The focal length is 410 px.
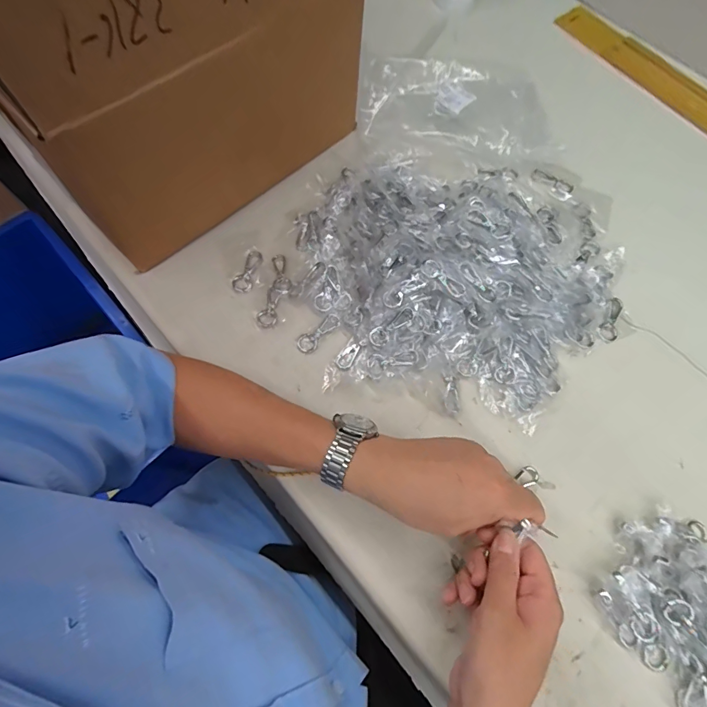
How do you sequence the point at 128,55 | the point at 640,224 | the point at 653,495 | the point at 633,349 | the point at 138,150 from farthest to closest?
the point at 640,224 > the point at 633,349 > the point at 653,495 > the point at 138,150 > the point at 128,55

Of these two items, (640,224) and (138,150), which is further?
(640,224)

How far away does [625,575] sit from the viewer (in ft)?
1.219

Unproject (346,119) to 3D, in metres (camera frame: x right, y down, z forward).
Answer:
(-0.010, -0.337, 0.592)

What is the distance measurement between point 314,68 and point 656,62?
1.863 feet

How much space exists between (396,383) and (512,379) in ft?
0.415

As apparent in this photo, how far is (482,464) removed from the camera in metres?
0.333

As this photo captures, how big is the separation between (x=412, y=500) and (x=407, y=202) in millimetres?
377

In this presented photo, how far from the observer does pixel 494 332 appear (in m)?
0.457

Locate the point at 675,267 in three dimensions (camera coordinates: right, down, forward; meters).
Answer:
(0.410, -0.108, 0.527)

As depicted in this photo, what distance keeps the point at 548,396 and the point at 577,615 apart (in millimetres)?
208

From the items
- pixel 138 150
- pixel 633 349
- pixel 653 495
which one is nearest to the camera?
pixel 138 150

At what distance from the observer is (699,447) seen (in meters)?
0.446

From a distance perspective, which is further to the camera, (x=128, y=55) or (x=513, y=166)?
(x=513, y=166)

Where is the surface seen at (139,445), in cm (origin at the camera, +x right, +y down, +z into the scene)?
(-16.6, 7.1, 31.4)

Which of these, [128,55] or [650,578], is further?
[650,578]

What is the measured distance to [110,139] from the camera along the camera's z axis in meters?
0.346

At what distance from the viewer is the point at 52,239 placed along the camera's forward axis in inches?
31.90

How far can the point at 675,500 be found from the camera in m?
0.418

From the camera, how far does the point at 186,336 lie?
47.9cm

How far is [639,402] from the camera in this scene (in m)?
0.460

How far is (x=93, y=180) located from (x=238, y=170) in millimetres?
173

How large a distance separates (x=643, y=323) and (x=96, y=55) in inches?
24.05
